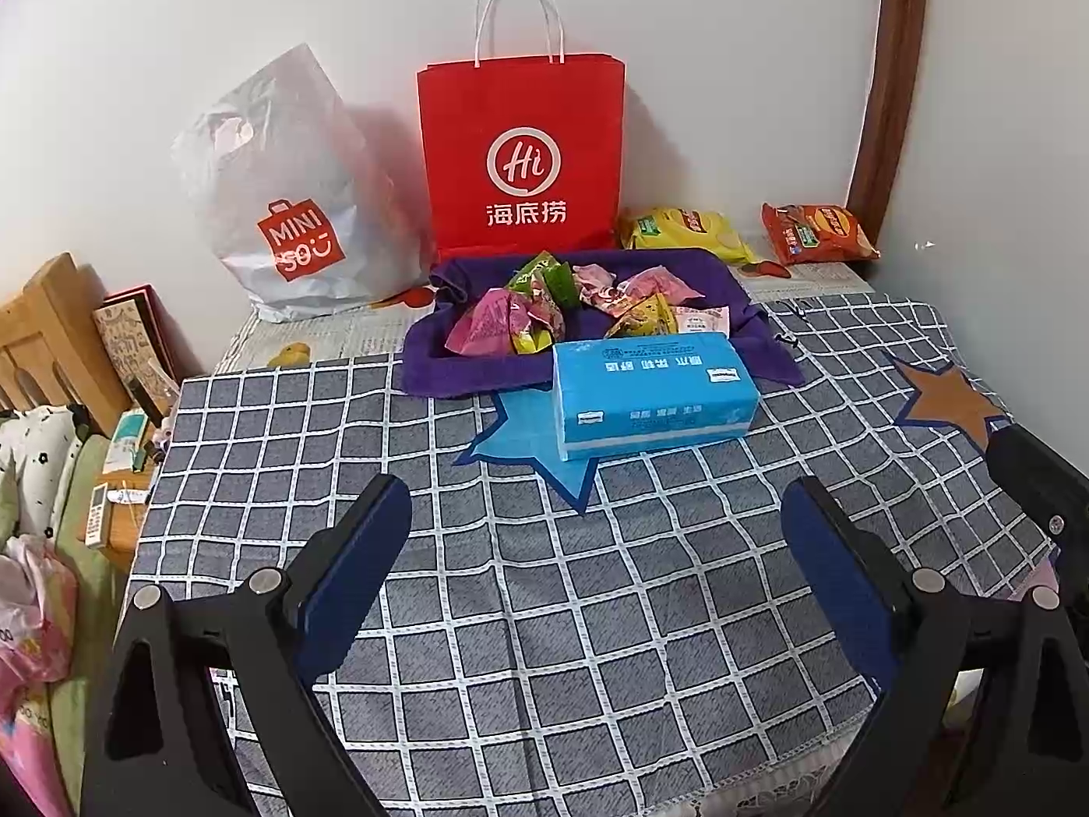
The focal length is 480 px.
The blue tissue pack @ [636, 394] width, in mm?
approximately 91 millimetres
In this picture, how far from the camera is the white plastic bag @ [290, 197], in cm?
approximately 42.3 centimetres
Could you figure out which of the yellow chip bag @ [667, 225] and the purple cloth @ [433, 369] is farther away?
the yellow chip bag
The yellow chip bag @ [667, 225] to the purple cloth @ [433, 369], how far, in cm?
approximately 38.0 centimetres
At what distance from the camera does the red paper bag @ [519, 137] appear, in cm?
approximately 49.5 centimetres
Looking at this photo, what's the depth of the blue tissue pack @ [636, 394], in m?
approximately 0.353 metres
